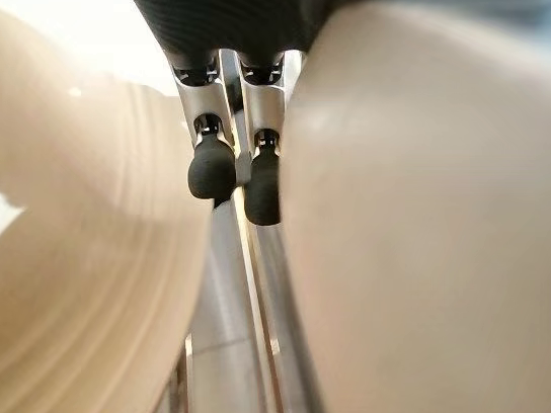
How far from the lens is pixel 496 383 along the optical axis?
0.195 feet

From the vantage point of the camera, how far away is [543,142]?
51 mm

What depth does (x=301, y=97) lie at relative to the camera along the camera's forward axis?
0.088 metres

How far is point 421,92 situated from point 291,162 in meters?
0.038

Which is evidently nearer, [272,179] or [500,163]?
[500,163]

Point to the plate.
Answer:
[439, 258]

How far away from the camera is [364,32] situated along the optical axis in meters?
0.075

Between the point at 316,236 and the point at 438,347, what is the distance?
0.039 metres

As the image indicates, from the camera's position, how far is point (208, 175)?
0.299ft

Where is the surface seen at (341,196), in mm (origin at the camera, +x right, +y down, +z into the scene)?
(17, -2, 78)

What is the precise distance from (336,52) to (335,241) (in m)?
0.047

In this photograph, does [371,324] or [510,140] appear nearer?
[510,140]

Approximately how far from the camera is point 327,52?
0.081 m

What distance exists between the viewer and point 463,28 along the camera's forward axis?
0.064 meters

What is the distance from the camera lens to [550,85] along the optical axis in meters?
0.056

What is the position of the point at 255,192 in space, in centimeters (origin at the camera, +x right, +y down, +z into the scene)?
(-0.6, -0.4, 9.3)

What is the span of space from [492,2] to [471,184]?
0.036 m

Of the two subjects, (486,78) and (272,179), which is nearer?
(486,78)
